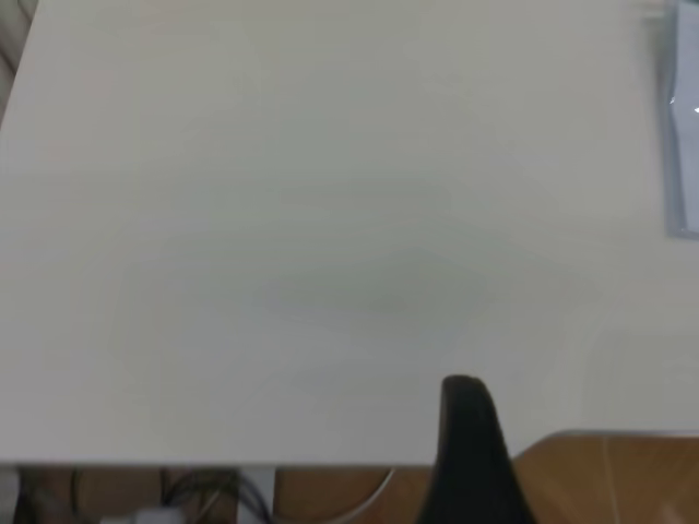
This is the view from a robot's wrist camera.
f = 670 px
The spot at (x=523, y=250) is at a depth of 0.508m.
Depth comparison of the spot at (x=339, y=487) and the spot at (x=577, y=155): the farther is the spot at (x=339, y=487).
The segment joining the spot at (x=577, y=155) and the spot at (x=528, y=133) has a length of 0.043m.
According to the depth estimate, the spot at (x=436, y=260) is 0.505m from the camera.
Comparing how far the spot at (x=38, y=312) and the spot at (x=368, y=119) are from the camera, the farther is the spot at (x=368, y=119).
